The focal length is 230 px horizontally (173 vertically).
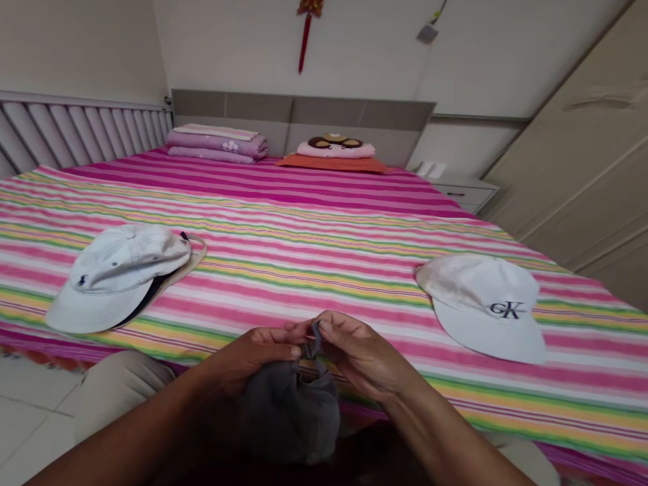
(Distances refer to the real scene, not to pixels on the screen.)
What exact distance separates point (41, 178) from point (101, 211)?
0.56 metres

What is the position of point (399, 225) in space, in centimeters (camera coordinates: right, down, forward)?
(25.3, -8.3, 90.6)

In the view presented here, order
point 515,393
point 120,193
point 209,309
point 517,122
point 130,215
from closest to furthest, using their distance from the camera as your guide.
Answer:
point 209,309
point 515,393
point 130,215
point 120,193
point 517,122

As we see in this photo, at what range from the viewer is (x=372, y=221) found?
2.951 ft

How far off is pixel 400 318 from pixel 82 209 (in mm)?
978

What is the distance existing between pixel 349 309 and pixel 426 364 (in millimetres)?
152

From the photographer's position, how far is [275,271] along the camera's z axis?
527 mm

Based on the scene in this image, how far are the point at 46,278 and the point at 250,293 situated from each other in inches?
17.53

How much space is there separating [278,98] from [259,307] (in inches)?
82.01

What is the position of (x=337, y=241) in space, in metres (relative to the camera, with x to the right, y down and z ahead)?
(0.035, -0.006, 0.698)

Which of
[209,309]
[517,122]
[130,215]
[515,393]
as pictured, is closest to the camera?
[209,309]

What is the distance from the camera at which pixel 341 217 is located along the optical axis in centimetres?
89.0

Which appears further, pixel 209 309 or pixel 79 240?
pixel 79 240

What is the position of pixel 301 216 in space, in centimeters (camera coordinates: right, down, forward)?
(-8.2, -12.7, 82.6)

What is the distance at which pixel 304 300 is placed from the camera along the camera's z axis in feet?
1.52

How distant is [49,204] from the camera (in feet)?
1.77

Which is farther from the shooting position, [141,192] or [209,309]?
[141,192]

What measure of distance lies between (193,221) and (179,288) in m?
0.34

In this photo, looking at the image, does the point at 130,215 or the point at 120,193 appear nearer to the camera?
the point at 130,215

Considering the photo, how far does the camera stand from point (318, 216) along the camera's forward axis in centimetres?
85.5

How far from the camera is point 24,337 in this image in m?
0.35

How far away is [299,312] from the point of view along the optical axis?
1.392 ft

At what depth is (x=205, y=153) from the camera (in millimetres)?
1446
